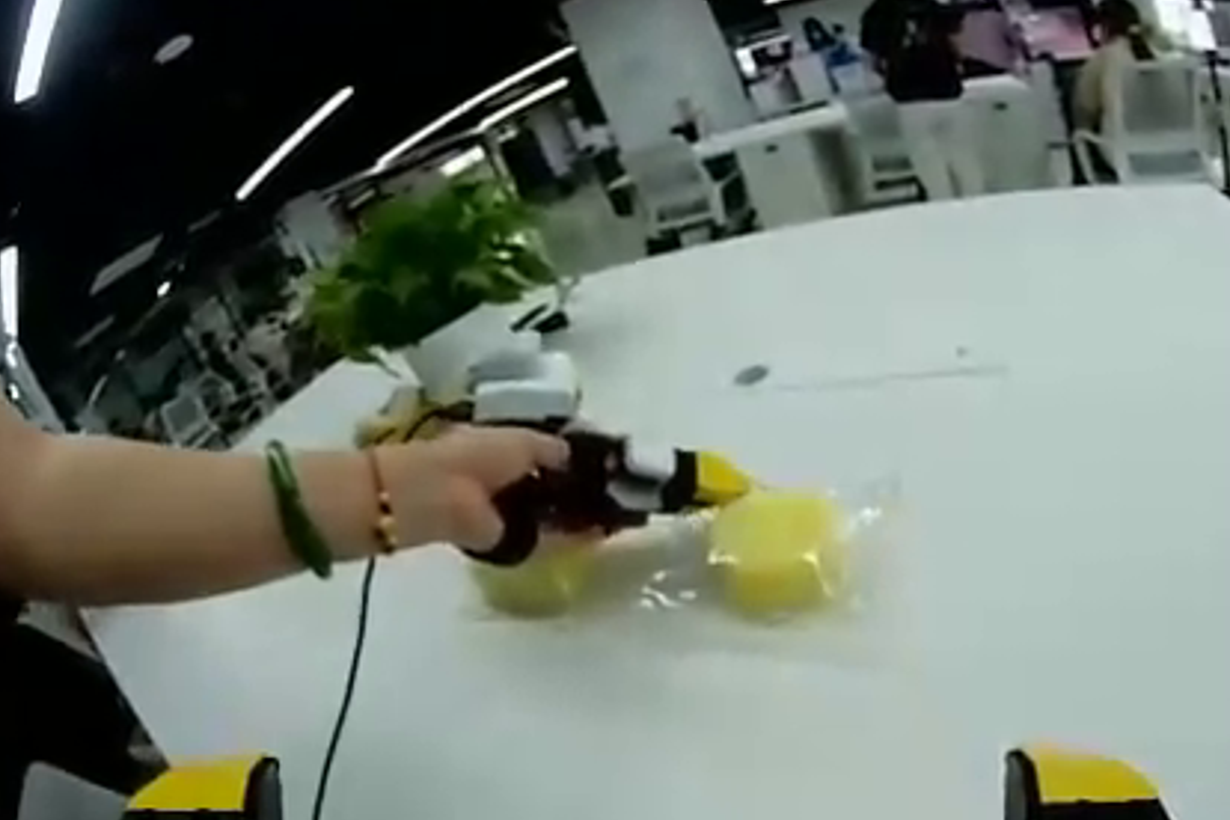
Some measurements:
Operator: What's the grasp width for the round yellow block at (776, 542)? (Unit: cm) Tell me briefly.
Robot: Somewhere near 8.0 cm.
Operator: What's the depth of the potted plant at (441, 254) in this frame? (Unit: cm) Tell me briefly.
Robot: Roughly 76.6 cm.
